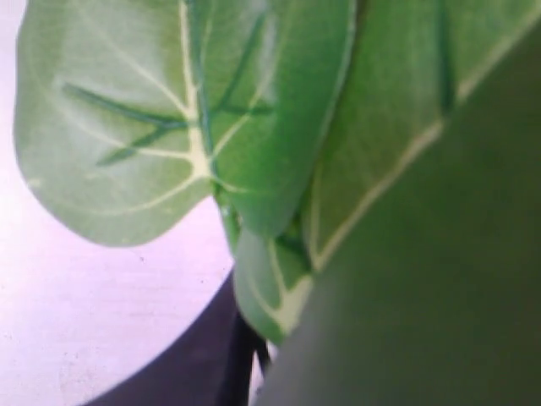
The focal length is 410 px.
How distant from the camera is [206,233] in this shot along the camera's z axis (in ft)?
0.726

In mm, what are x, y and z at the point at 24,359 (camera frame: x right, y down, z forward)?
(-117, 84, 201)

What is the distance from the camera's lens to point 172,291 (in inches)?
8.52

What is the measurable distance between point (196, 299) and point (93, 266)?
0.054 m

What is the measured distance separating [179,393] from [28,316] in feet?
0.590

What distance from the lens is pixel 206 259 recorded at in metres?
0.221

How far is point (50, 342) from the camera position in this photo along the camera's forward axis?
20.4 cm

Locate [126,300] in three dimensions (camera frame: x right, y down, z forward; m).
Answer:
(-0.072, 0.059, 0.212)

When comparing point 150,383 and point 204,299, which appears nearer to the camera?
point 150,383

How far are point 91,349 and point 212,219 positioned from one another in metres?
0.086

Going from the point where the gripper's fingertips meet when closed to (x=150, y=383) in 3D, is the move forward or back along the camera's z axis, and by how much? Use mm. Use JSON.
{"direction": "back", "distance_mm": 60}

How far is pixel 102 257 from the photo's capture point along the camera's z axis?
0.210 m

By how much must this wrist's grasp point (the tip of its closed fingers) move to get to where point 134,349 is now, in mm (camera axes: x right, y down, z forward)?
(-69, 52, 92)

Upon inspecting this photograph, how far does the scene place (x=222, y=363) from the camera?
0.067m

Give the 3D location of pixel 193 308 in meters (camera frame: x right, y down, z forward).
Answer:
(-0.039, 0.065, 0.218)

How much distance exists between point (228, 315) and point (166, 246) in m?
0.144

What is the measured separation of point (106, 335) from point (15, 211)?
75 millimetres

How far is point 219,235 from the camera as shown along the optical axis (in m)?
0.223

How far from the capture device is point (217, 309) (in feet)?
0.271

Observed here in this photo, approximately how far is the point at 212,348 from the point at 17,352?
17.9 cm

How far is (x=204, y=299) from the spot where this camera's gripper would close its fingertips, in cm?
11.0

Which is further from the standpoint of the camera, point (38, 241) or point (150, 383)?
point (38, 241)

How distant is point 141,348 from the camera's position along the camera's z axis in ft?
0.697
